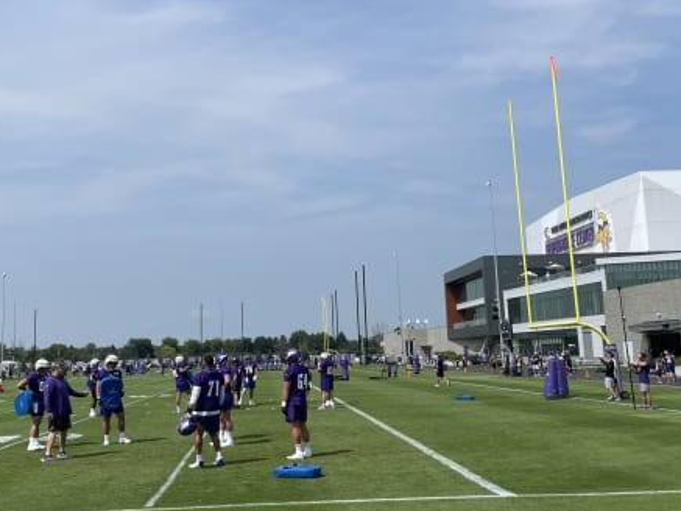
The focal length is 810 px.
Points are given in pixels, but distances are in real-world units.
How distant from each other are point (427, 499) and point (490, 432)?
8.77 metres

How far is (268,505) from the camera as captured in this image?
10.9 meters

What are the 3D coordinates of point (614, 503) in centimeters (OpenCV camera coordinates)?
(347, 315, 1049)

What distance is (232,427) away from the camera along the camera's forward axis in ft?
71.5

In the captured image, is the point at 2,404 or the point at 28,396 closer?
the point at 28,396

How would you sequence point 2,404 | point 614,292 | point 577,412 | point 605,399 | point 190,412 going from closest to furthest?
point 190,412 → point 577,412 → point 605,399 → point 2,404 → point 614,292

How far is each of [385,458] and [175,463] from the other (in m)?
4.05

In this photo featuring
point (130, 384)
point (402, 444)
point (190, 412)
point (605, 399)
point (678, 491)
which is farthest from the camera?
point (130, 384)

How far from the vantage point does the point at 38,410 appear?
18176mm

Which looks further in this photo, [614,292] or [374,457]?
[614,292]

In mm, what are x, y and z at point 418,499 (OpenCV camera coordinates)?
(1046, 3303, 11064)

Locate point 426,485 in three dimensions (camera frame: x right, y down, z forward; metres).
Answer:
(1.27, 3.42, 12.16)

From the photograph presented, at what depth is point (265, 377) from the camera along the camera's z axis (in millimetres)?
64053

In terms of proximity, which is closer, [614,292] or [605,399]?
[605,399]

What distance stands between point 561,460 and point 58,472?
9066 mm

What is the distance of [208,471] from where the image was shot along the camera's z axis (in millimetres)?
14332

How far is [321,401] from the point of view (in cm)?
3228

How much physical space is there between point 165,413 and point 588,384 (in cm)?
2299

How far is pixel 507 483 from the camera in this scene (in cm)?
1214

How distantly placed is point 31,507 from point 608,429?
1333 cm

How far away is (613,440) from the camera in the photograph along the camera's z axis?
17.2 m

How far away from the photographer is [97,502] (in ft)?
37.9

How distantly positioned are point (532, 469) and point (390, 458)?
282 centimetres
